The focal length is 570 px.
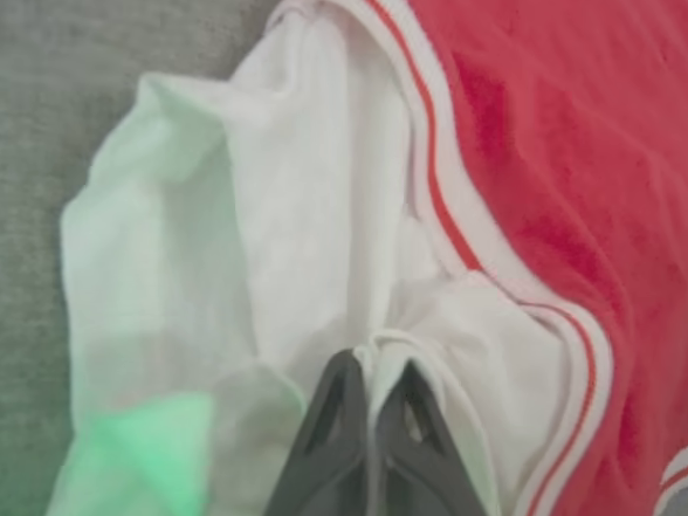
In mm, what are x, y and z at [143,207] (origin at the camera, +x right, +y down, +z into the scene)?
(-35, -9, 105)

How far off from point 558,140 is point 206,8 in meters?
0.101

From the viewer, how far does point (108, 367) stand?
0.307ft

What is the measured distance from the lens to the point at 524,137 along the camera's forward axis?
15.6 centimetres

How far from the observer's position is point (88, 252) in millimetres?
103

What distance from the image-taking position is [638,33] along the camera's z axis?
23.6cm

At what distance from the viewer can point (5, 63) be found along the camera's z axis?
0.108m

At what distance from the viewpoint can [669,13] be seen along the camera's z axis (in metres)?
0.268

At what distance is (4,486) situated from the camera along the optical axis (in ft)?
0.299

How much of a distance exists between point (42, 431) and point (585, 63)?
0.656 feet

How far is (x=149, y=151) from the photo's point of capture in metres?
0.109

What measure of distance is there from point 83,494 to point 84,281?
35 mm

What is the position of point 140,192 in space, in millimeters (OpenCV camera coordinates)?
(-36, -11, 107)

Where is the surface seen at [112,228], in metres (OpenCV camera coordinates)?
(-0.040, -0.005, 0.104)

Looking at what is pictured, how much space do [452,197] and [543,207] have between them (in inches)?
1.26

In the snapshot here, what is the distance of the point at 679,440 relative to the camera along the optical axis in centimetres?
19.0

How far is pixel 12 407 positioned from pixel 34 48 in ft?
0.213

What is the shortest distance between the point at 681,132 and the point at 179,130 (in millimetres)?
216
